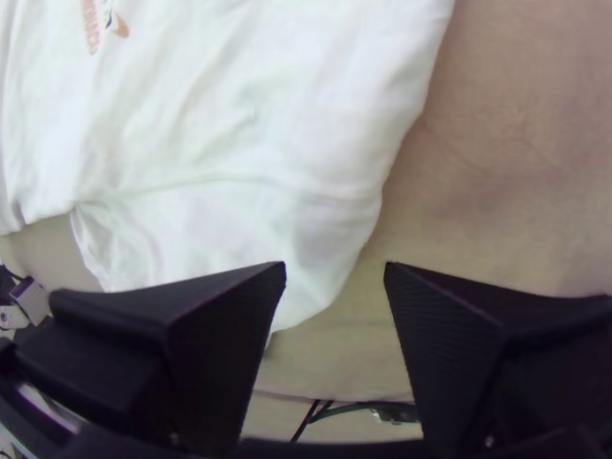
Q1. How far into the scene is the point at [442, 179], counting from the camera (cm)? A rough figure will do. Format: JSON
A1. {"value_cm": 11}

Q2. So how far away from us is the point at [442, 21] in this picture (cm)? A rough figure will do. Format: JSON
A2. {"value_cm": 7}

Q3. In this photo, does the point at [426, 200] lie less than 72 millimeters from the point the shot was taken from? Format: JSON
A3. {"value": false}

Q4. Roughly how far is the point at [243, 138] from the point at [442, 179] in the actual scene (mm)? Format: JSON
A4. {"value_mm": 85}

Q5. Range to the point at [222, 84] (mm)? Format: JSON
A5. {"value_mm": 111}

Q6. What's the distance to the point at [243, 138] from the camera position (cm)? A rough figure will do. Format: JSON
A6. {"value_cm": 12}

